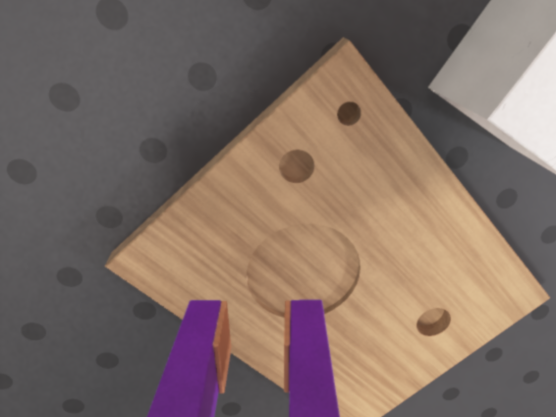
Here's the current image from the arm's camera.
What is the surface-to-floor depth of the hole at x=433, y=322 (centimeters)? Roughly 0.8 cm
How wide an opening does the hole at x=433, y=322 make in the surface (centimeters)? Roughly 1.7 cm
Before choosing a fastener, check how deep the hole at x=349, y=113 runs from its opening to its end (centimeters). Roughly 0.8 cm
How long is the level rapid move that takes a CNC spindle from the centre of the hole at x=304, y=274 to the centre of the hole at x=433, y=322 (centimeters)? Roughly 6.9 cm
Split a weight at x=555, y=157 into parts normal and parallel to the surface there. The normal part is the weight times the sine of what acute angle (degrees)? Roughly 90°
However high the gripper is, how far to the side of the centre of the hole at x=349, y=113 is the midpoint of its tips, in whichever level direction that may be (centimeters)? Roughly 6.0 cm
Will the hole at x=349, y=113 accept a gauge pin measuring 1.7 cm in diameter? No
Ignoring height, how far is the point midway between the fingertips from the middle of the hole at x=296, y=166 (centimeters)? Roughly 3.3 cm
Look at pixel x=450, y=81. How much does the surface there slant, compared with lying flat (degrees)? Roughly 90°
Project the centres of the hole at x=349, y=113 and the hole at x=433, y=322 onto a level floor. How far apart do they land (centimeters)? Roughly 11.0 cm
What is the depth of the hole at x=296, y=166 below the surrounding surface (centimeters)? Roughly 0.5 cm
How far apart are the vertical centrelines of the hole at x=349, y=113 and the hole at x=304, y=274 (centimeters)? Roughly 6.9 cm
